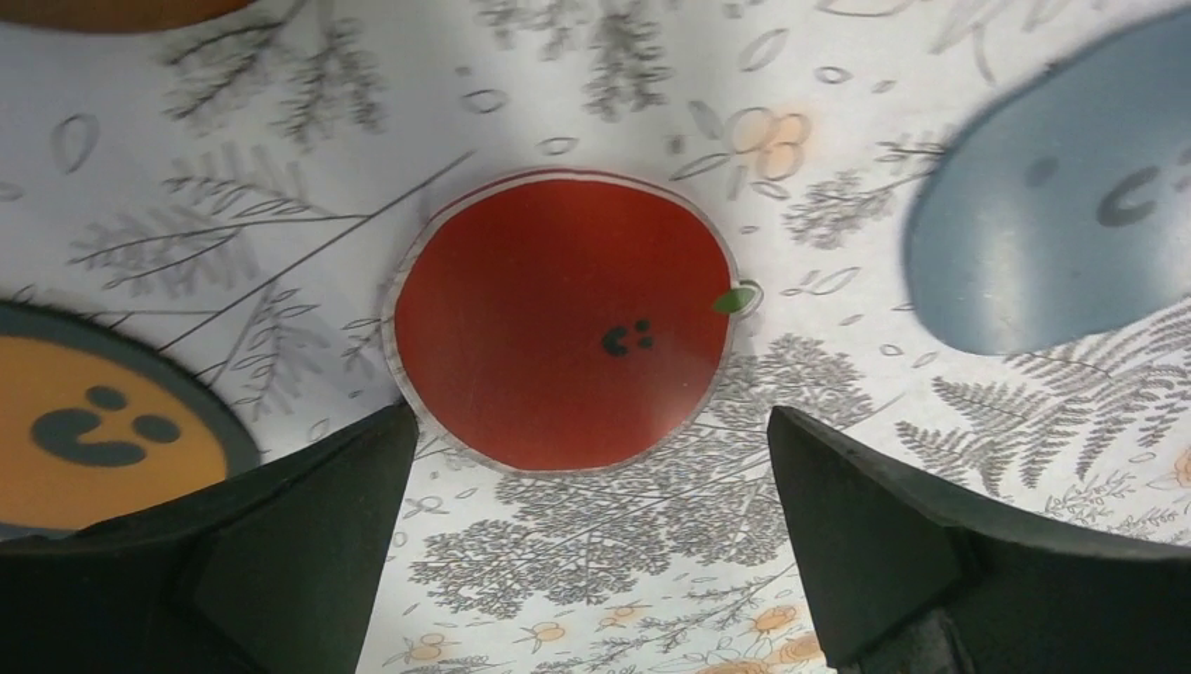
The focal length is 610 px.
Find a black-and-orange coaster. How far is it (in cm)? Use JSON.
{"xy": [121, 435], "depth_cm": 14.0}
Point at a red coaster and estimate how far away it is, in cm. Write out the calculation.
Pixel: (559, 333)
Opposite edges: (394, 311), (729, 332)
Apparent span = sqrt((729 - 394)^2 + (332 - 311)^2) = 336 px
Physical span ≈ 7.7 cm
Distance from the camera = focal length * physical span / apparent span = 610 * 7.7 / 336 = 14.0 cm
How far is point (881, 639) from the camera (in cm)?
9.1
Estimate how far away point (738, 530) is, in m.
0.202
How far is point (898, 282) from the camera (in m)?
0.144
